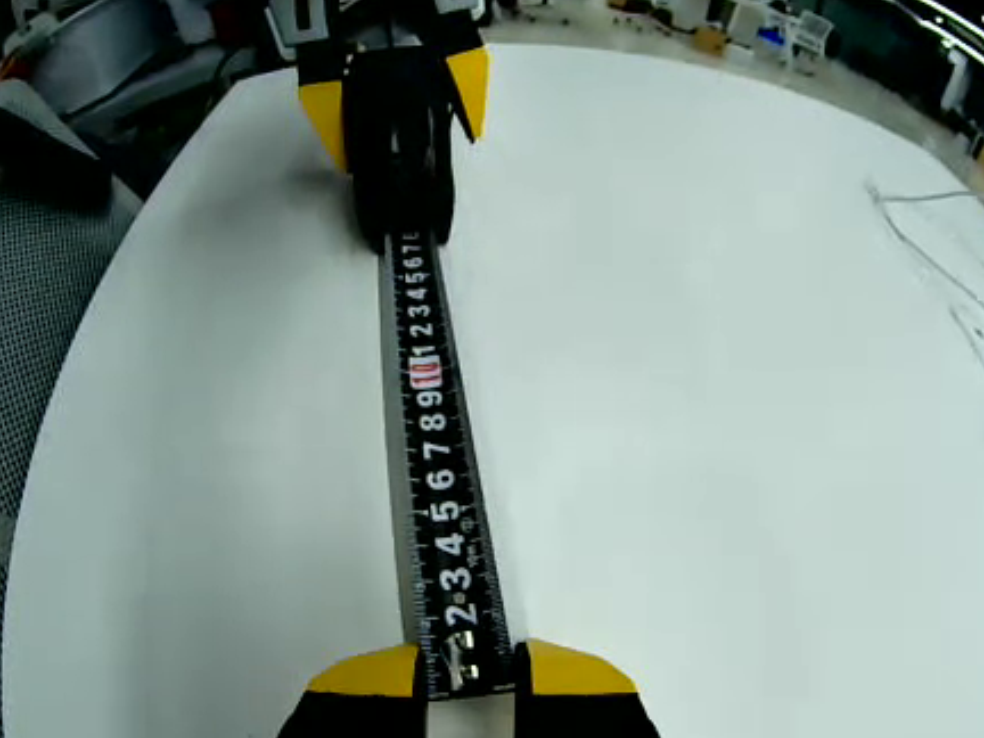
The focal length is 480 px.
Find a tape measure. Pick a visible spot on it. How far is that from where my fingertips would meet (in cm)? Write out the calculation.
Where the fingertips would meet: at (484, 624), depth ~ 12.5 cm
Tape measure: at (463, 636), depth ~ 11.3 cm
Forward = object depth - fingertip depth = 11.3 - 12.5 = -1.2 cm
Right of the fingertips ~ -0.6 cm
Down from the fingertips ~ -0.3 cm
Straight-line distance = sqrt(forward**2 + right**2 + down**2) = sqrt((-1.2)**2 + (-0.6)**2 + (-0.3)**2) = 1.4 cm
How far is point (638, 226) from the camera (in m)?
0.214
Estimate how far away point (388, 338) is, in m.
0.176
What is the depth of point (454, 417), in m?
0.154
